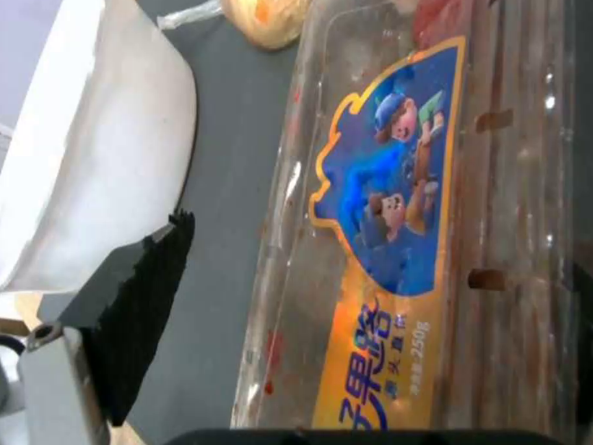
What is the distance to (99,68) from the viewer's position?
7.75 inches

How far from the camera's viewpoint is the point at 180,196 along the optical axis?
10.12 inches

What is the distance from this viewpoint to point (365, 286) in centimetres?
10.6

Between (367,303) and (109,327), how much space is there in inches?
2.92

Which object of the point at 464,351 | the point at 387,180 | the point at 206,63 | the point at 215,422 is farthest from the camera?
the point at 206,63

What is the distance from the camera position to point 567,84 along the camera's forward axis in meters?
0.109

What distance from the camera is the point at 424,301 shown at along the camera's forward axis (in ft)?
0.305

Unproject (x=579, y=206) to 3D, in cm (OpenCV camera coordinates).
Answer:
(9.2, -0.4, 10.1)

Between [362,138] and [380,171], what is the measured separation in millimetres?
15

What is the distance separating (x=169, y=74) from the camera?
0.837ft

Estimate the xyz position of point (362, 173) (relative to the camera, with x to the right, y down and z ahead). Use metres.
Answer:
(0.025, -0.014, 0.118)

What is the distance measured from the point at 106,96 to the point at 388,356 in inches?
8.06

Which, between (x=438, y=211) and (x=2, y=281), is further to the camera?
(x=2, y=281)

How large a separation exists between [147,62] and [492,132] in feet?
0.762

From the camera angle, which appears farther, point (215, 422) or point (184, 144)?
point (184, 144)

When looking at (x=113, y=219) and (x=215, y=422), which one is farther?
(x=113, y=219)

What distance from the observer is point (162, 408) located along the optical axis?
0.706 feet

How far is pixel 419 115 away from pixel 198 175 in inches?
7.16

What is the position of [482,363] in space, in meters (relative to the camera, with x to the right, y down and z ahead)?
(0.051, 0.029, 0.085)

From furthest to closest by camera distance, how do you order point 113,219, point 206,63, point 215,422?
1. point 206,63
2. point 113,219
3. point 215,422

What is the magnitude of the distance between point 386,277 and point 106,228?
0.667ft

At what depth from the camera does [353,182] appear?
0.120m

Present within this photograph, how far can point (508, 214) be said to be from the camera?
0.289ft
